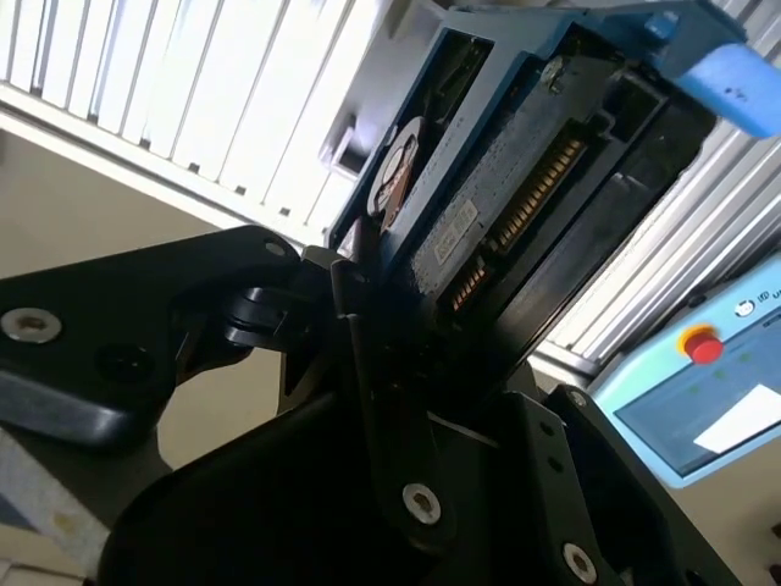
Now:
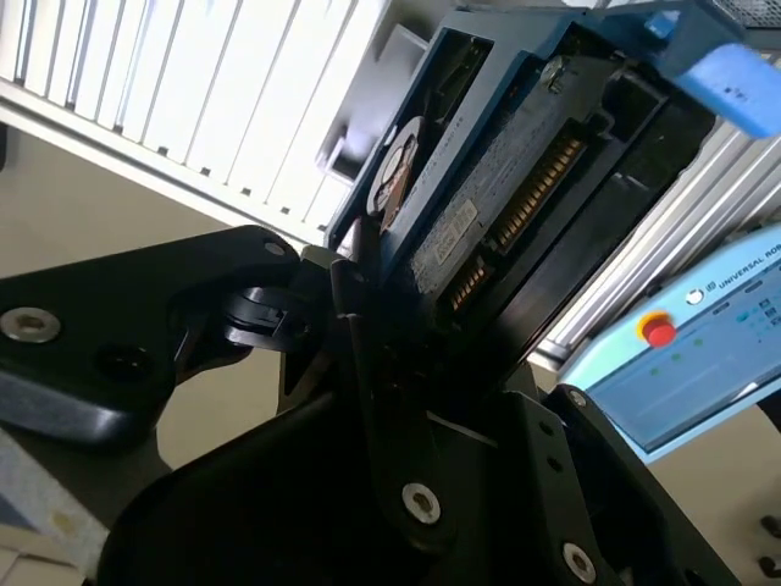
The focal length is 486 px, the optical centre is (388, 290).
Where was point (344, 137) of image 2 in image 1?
[353, 128]
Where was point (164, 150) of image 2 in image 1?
[146, 143]
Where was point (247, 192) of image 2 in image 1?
[241, 191]
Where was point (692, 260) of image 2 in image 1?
[738, 269]
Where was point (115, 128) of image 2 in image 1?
[89, 117]
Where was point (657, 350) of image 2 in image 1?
[699, 367]
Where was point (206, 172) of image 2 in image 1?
[195, 169]
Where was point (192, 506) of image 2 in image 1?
on the gripper
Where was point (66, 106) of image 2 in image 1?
[31, 93]
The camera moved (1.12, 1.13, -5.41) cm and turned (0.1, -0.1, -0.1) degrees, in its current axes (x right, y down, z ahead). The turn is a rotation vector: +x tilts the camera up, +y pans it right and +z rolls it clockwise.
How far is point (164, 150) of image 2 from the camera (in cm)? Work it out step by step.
In image 1: (146, 143)
Lens distortion: small
With the camera's turn undone = (146, 143) rotated by (-0.1, 0.1, 0.1) degrees = (147, 144)
Shift in x = 147 - 164 = -17 px
Pixels from centre = 147 - 388 = -241 px
Depth = (focal length * move right - pixels from centre * move ahead) / shift = (486 * 1.12 - (-241) * (-5.41)) / (-17) = (544.32 - 1303.81) / (-17) = -759.49 / (-17) = 44.7 cm
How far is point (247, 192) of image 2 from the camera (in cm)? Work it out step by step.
In image 1: (241, 191)
Lens distortion: small
With the camera's turn undone = (241, 191) rotated by (-0.1, 0.1, 0.1) degrees = (242, 192)
Shift in x = 242 - 247 = -5 px, too small to triangulate
Estimated depth: about 46.1 cm
